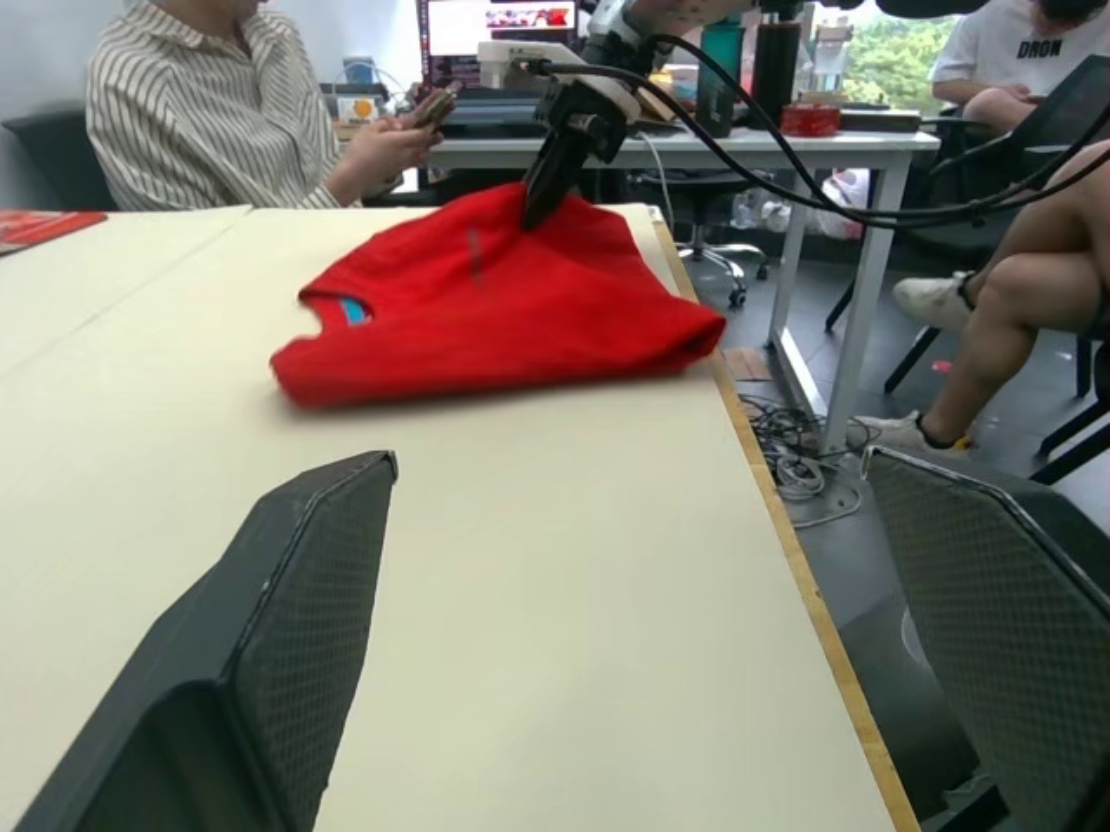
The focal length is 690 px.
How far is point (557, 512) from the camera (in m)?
0.269
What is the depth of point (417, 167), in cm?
110.9
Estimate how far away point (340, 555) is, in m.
0.079
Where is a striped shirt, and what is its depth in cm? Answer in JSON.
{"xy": [198, 125], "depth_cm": 87.5}
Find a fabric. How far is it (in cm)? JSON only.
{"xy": [476, 304], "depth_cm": 41.3}
